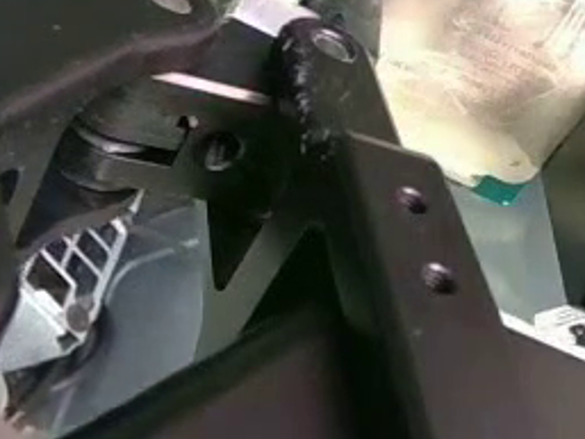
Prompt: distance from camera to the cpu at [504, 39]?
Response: around 5.5 in

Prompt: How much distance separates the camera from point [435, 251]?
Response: around 3.2 in

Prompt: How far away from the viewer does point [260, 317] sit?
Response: around 3.8 in

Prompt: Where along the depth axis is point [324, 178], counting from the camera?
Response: around 3.6 in

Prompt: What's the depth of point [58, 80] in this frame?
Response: around 3.4 in

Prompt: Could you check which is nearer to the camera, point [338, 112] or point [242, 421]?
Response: point [242, 421]

